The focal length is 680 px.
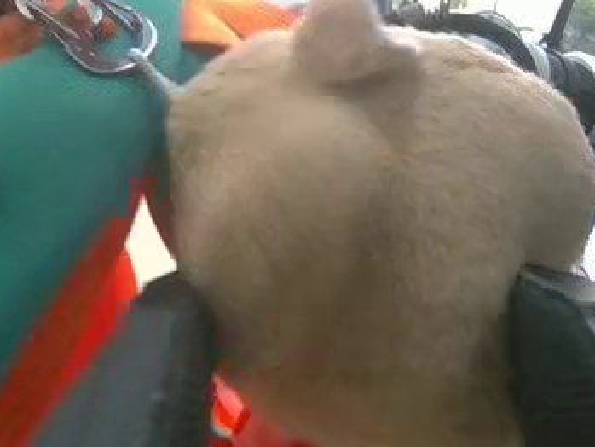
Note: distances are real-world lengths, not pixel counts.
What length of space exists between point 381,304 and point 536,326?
20 mm

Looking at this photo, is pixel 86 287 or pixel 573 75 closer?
pixel 86 287

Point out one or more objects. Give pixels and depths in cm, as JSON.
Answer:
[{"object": "plush charm", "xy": [391, 285], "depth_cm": 8.9}]

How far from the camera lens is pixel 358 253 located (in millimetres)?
89

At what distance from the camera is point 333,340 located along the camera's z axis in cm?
9.2

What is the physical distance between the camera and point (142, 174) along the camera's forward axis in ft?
0.310

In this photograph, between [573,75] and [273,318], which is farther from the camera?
[573,75]

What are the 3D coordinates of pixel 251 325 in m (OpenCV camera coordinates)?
(-0.006, 0.014, 0.090)

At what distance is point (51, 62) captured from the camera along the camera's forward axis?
0.092 metres

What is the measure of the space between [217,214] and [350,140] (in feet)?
0.066

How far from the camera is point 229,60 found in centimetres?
10.2

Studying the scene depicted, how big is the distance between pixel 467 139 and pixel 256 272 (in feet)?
0.115

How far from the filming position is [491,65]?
4.07 inches

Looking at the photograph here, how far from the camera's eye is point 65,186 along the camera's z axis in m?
0.087

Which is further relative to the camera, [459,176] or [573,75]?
[573,75]

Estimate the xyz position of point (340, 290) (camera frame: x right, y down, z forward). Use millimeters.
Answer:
(6, 9, 90)

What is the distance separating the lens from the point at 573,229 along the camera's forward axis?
97mm
